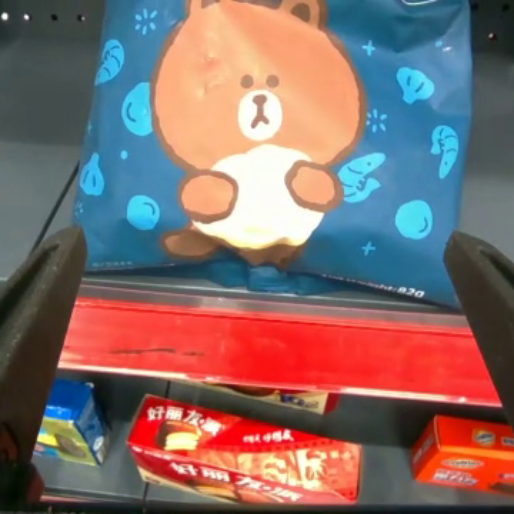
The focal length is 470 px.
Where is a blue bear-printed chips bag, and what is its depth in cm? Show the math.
Pixel: (277, 130)
Edge pixels: (90, 124), (463, 152)
Span in the image = sqrt((463 - 90)^2 + (152 - 124)^2) = 374 px
Actual span ≈ 16.3 cm
Depth = focal length * actual span / span in the image = 470 * 16.3 / 374 = 20.5 cm
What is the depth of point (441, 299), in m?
0.21
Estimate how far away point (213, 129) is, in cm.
18.8
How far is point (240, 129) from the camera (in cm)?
18.8
